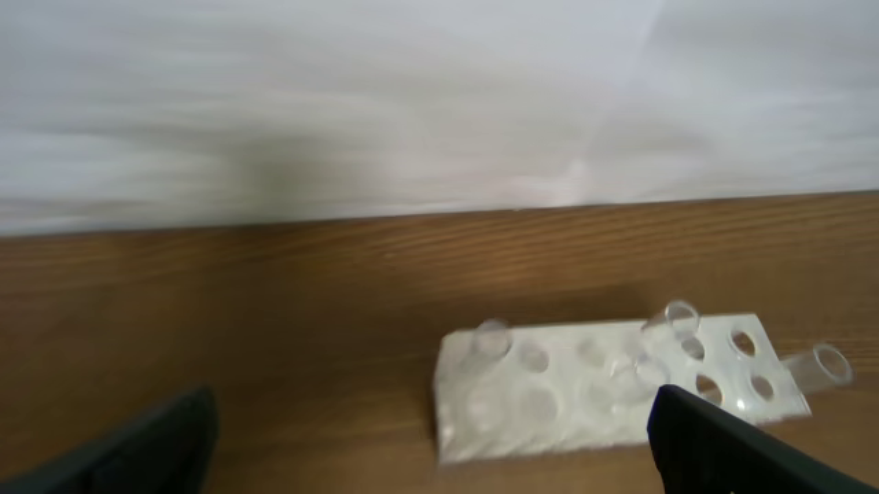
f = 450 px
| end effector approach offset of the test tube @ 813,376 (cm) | 18.1 |
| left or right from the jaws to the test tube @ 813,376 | right |
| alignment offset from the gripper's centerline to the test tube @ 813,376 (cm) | 27.2 to the right, 15.0 down |
